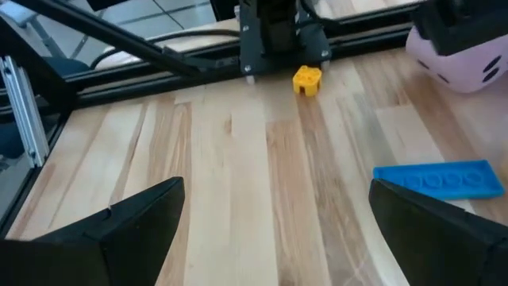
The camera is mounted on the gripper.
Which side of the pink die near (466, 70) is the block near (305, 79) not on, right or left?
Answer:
right
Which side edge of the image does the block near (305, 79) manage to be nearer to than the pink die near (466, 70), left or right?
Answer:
left
